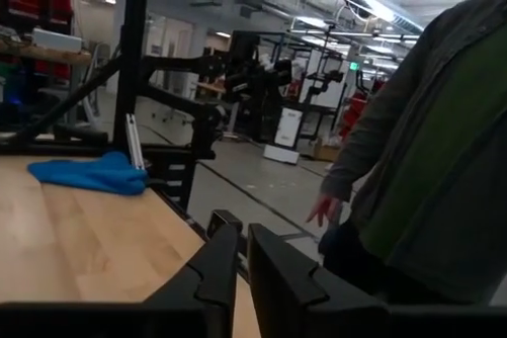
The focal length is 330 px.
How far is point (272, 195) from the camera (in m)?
3.496
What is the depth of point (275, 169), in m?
4.476
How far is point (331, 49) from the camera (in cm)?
490.6
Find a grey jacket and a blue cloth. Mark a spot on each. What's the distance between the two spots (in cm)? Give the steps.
Grey jacket: at (469, 234), depth ≈ 57.0 cm
Blue cloth: at (106, 175), depth ≈ 62.0 cm
Offset across the image ≈ 66.0 cm
Depth offset = 62.0 - 57.0 = 5.0 cm
Distance = sqrt(offset across the image^2 + depth offset^2) = sqrt(66.0^2 + 5.0^2) = 66.2 cm
